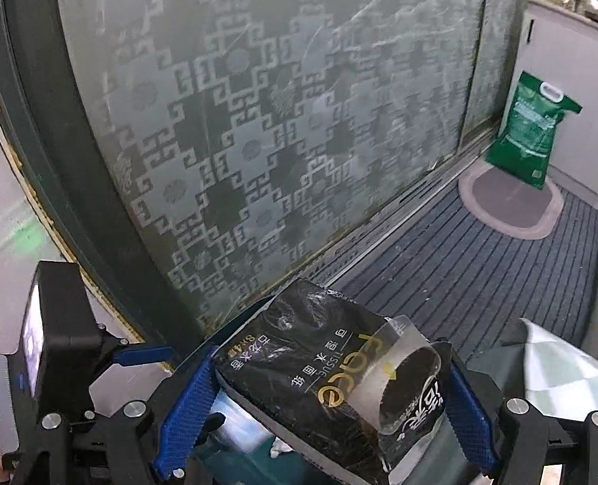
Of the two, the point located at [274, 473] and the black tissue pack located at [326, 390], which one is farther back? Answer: The point located at [274, 473] is the more distant one.
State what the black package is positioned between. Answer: The black package is between the two blue-padded fingers of the gripper.
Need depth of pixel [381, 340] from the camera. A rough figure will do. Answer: About 10cm from the camera.
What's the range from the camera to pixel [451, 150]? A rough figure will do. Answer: 88cm.
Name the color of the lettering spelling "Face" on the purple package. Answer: The lettering is yellow-gold, but the package is black, not purple.
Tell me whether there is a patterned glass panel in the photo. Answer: Yes, there is.
